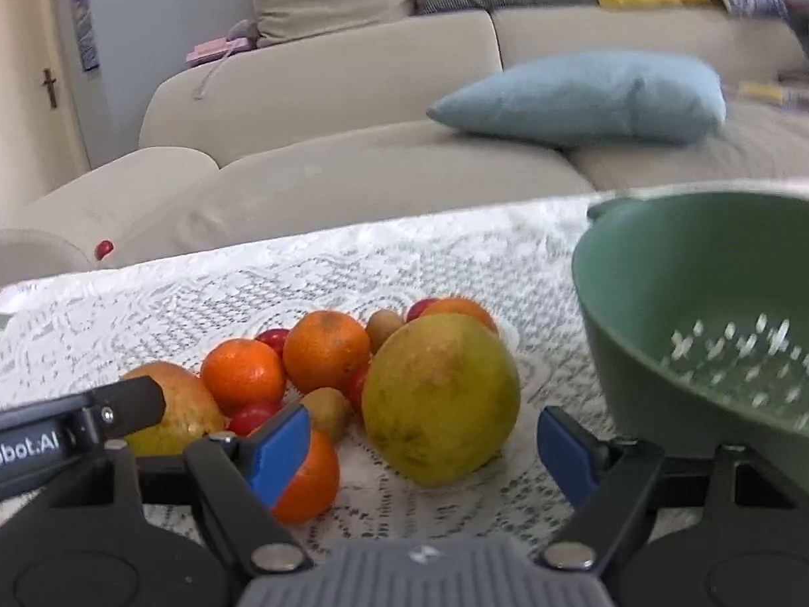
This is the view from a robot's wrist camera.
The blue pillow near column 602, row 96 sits 24.4 inches from the camera.
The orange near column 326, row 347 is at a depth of 9.5 inches.
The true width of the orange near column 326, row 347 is 1.8 inches.
